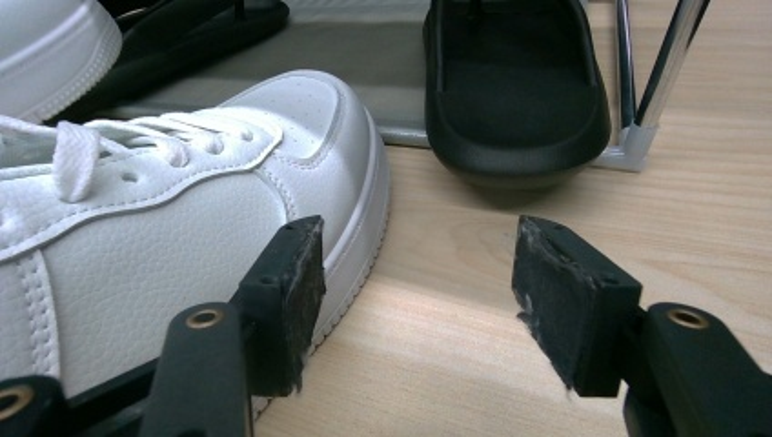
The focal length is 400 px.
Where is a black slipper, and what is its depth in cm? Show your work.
Location: (518, 122)
Opposite edges: (426, 93), (605, 93)
Size in pixels = 605 − 426 = 179 px
Actual size ≈ 8.9 cm
Depth = focal length × actual size ÷ size in pixels = 400 × 8.9 ÷ 179 = 19.9 cm
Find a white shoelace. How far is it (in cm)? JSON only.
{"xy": [130, 132], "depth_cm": 13.5}
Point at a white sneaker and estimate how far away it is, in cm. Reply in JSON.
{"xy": [141, 223], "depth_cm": 10.0}
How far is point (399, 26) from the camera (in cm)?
38.2
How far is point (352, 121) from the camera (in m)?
0.187
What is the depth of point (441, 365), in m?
0.148
